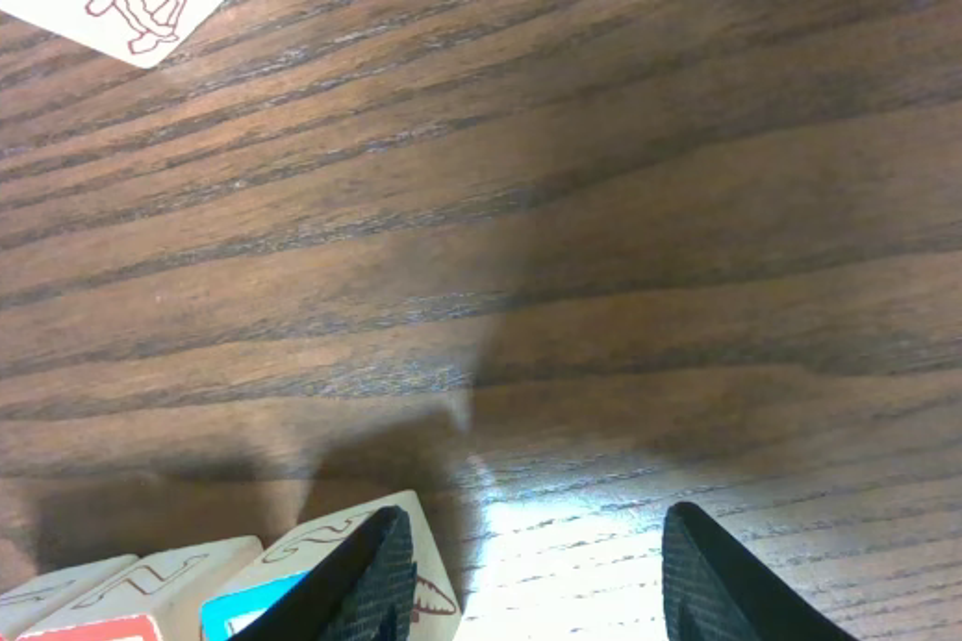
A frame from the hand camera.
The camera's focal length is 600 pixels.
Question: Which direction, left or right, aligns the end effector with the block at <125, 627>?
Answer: left

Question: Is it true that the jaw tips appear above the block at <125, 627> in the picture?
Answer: yes

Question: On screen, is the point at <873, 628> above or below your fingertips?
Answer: below

